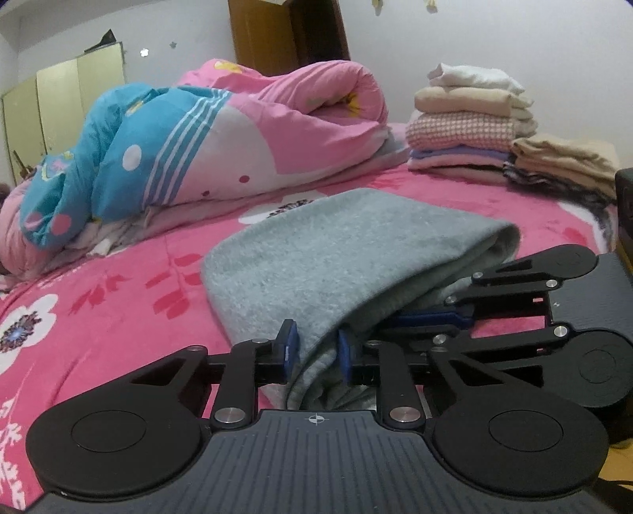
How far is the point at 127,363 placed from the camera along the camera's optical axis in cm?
23.5

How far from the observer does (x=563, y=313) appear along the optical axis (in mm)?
105

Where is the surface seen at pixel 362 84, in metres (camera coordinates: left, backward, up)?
(-0.119, -0.666, 0.456)

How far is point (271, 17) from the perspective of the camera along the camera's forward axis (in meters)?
2.179

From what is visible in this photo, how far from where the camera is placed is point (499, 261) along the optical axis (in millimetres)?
215

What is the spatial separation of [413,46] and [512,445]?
2133 millimetres

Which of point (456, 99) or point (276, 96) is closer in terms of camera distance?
point (456, 99)

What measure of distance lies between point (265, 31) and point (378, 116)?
2391 mm

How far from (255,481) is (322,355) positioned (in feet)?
0.330

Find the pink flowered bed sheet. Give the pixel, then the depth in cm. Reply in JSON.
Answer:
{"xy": [98, 301], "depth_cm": 37.9}

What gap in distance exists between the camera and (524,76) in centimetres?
101.8

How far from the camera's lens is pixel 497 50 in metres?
1.063

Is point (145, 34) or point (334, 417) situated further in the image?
point (145, 34)

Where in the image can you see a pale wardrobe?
(59, 102)

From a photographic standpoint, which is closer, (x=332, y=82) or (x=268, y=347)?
(x=268, y=347)

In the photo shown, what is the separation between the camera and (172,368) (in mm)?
81

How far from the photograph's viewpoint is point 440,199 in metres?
0.495

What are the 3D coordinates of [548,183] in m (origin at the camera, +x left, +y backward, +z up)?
(-0.425, -0.406, 0.141)

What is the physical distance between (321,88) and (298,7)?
2642mm

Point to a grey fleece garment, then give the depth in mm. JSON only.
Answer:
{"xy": [336, 253], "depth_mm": 244}
